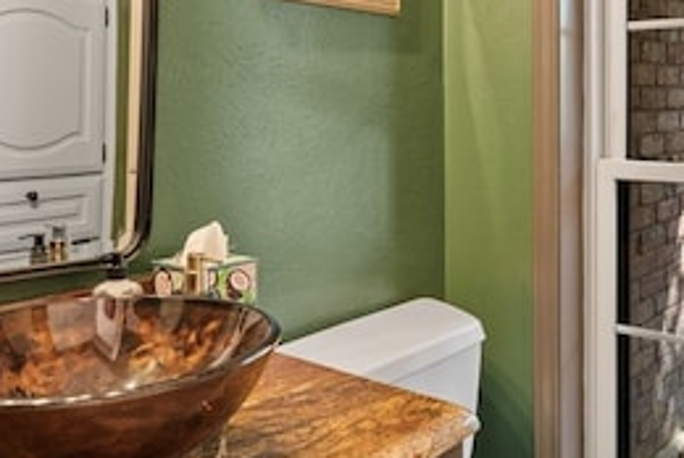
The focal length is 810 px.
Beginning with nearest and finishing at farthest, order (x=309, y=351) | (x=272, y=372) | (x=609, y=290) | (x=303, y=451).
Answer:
(x=303, y=451)
(x=272, y=372)
(x=309, y=351)
(x=609, y=290)

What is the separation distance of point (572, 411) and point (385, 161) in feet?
2.41

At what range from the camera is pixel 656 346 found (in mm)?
1905

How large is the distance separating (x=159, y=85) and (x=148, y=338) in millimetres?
546

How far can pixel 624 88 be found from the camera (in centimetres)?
185

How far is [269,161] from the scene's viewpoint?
1.65m

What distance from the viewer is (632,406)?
1961mm

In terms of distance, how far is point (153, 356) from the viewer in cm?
106

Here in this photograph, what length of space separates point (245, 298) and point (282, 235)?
0.26 meters

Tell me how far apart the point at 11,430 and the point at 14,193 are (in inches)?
23.6

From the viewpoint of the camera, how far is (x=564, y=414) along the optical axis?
1.90 m

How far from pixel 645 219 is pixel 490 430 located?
64cm

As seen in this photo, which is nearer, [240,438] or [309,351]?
[240,438]

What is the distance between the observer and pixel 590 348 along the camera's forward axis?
1.93 m

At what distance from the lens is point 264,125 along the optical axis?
163 centimetres

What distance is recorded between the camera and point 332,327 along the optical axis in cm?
178

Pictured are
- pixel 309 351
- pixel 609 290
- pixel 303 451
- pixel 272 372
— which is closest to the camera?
pixel 303 451

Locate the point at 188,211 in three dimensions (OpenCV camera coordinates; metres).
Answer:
(-0.27, -0.04, 1.52)

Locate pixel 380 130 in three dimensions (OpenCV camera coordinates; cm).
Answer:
(9, -23, 186)

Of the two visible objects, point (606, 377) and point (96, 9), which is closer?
point (96, 9)

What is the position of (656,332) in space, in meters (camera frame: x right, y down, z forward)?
(0.74, 0.24, 1.87)

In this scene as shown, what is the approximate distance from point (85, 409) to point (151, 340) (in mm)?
333

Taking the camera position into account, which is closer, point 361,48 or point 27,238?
point 27,238
